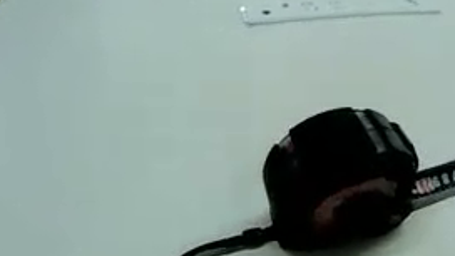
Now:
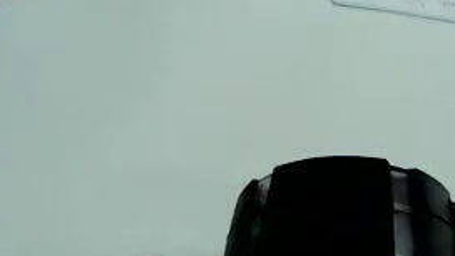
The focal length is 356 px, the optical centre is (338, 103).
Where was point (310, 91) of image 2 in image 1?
[258, 94]
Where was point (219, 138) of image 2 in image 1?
[208, 144]
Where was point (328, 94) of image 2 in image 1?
[272, 93]
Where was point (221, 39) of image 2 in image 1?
[172, 73]
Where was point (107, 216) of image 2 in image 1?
[148, 228]
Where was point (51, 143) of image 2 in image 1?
[66, 193]
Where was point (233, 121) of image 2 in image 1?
[212, 130]
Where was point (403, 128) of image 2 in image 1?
[334, 102]
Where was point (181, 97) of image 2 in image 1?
[163, 125]
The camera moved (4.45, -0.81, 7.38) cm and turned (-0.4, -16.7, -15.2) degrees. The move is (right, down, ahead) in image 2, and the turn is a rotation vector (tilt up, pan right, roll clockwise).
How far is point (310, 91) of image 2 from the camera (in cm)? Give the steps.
Match in image 1: (258, 94)
Lens distortion: small
With the camera's turn undone = (258, 94) rotated by (0.4, 16.7, 15.2) degrees = (367, 85)
Parallax in x = 367 - 310 = 57 px
Pixels from centre = 367 - 338 = 29 px
Depth = (focal length * move right - pixels from centre * move ahead) / parallax = (356 * 4.45 - 29 * 7.38) / 57 = (1584.2 - 214.02) / 57 = 1370.18 / 57 = 24.0 cm
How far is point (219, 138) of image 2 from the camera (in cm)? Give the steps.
Match in image 1: (208, 144)
Lens distortion: too large to triangulate
Depth ≈ 20.6 cm
